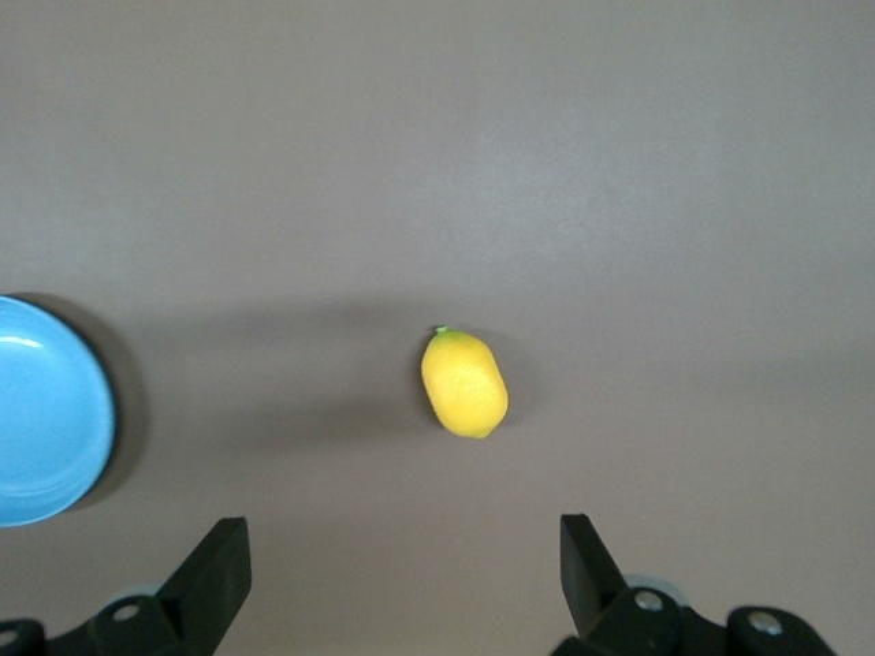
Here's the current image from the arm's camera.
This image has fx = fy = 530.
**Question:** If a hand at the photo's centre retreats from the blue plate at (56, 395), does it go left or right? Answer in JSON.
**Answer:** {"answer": "right"}

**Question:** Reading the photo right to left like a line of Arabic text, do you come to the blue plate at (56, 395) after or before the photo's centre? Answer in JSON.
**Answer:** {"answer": "after"}

